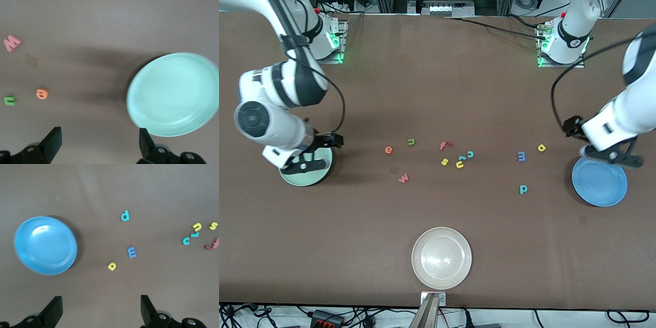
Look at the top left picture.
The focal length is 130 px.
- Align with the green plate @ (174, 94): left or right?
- Right
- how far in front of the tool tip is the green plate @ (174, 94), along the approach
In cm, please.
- Approximately 13.7 centimeters
